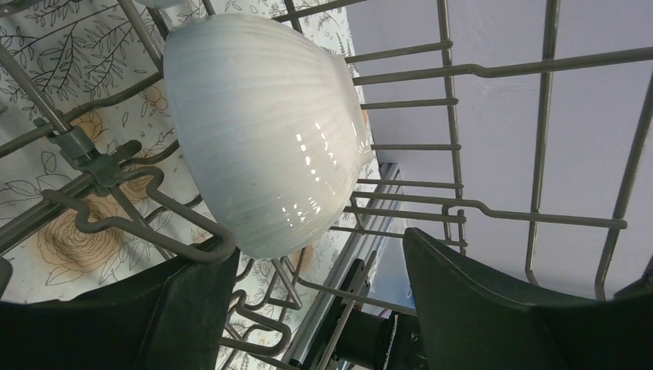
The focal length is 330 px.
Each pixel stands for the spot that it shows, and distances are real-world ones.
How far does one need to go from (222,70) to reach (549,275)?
738mm

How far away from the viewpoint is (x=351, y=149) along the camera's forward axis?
0.478 ft

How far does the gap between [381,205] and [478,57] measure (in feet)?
0.858

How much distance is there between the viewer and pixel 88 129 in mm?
173

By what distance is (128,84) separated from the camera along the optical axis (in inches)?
7.45

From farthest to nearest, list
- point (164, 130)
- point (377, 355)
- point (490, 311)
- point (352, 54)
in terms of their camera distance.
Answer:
point (352, 54)
point (377, 355)
point (164, 130)
point (490, 311)

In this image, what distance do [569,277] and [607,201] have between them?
19.9 cm

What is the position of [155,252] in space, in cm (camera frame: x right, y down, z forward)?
(-11.0, 4.1, 21.1)

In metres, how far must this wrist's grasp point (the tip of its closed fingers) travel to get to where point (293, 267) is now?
0.207

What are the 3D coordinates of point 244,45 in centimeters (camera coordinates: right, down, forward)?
(-3.0, -5.2, 11.9)

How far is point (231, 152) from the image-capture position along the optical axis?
113mm

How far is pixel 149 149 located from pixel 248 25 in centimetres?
11.7

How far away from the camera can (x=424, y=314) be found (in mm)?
118

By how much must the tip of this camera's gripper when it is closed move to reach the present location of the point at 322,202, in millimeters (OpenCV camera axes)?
(0, -13, -7)

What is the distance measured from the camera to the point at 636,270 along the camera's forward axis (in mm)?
529

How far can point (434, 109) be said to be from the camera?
51.2 centimetres

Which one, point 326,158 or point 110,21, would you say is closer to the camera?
point 326,158

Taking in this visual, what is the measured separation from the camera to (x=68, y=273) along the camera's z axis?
17.0 centimetres

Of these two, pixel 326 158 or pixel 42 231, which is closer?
pixel 326 158

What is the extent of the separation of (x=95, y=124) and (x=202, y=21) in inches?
3.88

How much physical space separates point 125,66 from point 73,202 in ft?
0.345

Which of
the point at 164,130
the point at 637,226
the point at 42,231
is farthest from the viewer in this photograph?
the point at 637,226

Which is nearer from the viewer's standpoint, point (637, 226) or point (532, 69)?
point (532, 69)

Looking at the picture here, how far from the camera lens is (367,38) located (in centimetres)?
45.6

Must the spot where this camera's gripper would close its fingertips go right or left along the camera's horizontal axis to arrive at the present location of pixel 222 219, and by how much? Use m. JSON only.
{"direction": "left", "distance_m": 0.037}

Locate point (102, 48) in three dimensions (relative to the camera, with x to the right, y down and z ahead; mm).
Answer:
(-121, -75, 176)

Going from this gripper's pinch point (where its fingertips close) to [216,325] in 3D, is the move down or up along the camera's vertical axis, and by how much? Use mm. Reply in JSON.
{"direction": "down", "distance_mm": 29}
